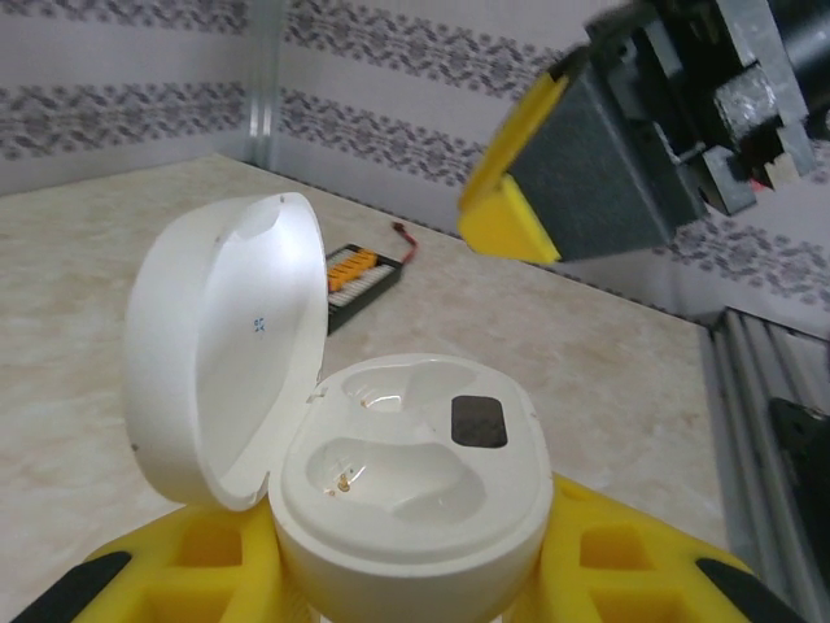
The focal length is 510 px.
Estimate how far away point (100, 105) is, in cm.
58.3
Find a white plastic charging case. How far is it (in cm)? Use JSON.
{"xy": [402, 470], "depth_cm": 7.2}
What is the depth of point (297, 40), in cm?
74.9
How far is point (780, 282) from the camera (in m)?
0.614
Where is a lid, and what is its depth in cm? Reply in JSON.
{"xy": [228, 299], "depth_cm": 7.9}
